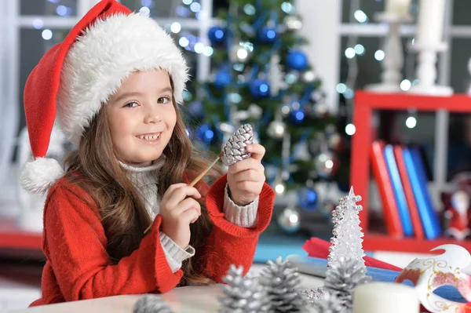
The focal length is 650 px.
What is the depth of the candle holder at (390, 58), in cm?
253.7
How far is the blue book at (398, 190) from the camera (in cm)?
235.2
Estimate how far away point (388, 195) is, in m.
2.34
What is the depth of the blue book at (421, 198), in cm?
234.6
